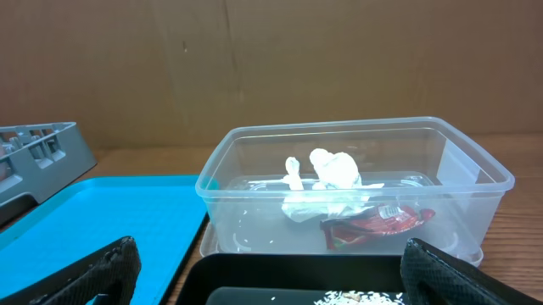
What depth does the camera see point 298,247 at in inches?
=> Approx. 12.5 in
Along the viewing direction, how far away is point 196,91 in inches?
=> Approx. 24.1 in
How far from the camera would you say point 125,192 is in inches?
=> Approx. 19.9 in
Between point 97,115 and point 331,19, how far is it in inches?
=> Approx. 23.2 in
Depth-wise, which is further back, point 139,85 or point 352,276?
=> Point 139,85
Nearer to camera: point 97,115, or point 331,19?
=> Point 331,19
